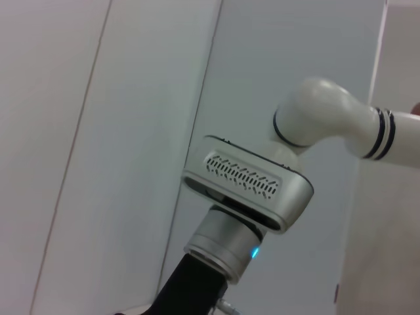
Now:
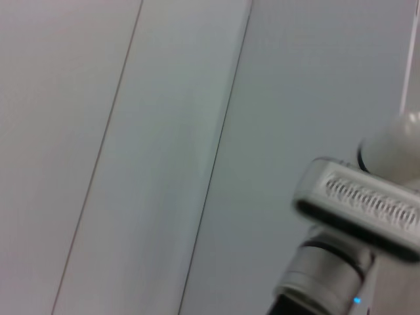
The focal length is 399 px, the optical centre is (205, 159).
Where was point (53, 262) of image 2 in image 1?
[32, 252]
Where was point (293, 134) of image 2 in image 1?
[267, 116]
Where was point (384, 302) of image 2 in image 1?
[351, 269]
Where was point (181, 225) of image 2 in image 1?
[158, 207]
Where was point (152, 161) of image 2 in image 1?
[128, 146]
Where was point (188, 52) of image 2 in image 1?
[161, 34]
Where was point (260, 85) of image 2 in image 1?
[235, 66]
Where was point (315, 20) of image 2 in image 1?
out of view
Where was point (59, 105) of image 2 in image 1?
[31, 96]
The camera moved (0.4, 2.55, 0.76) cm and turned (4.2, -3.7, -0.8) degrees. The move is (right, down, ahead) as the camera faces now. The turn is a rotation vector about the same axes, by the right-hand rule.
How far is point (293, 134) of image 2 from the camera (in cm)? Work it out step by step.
Match in image 1: (267, 116)
Lens distortion: small
Corrected for the turn = (267, 116) rotated by (-4.2, 3.7, 0.8) degrees = (294, 146)
Shift in y = 146 - 134 = 12 px
Pixels from centre = 146 - 159 = -13 px
Depth = (focal length * move down - pixels from centre * move ahead) / shift = (399 * 2.55 - (-13) * 0.76) / 12 = (1017.45 - (-9.88)) / 12 = 1027.33 / 12 = 85.6 cm
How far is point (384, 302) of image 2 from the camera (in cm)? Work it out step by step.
Match in image 1: (351, 269)
Lens distortion: small
Corrected for the turn = (351, 269) rotated by (-4.2, 3.7, 0.8) degrees = (383, 307)
Shift in y = 307 - 302 = 5 px, too small to triangulate
Depth by eye: about 153.5 cm
